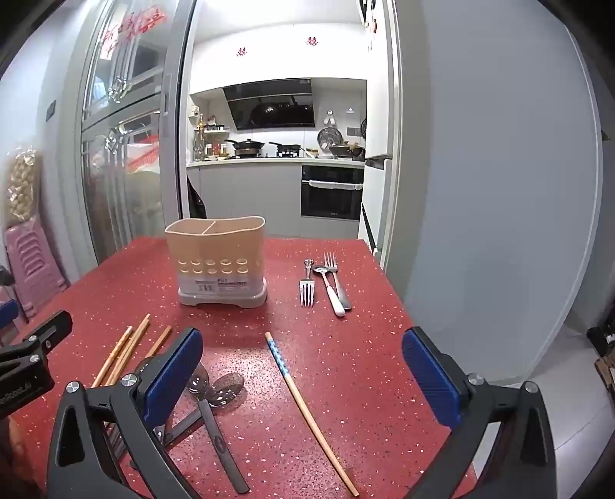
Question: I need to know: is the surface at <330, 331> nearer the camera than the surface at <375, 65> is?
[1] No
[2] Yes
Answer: [2]

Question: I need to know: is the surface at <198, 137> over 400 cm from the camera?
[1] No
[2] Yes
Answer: [1]

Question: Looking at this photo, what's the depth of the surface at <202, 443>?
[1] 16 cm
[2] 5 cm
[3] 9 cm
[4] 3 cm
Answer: [1]

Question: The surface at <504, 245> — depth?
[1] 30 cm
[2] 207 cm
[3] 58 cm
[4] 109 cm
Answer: [1]

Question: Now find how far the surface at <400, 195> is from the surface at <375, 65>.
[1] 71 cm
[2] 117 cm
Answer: [1]

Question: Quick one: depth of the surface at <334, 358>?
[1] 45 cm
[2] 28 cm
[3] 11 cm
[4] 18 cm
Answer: [2]

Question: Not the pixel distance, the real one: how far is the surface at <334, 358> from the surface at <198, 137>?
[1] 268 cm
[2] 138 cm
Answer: [1]

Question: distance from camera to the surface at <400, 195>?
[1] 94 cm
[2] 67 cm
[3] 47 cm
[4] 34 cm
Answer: [3]

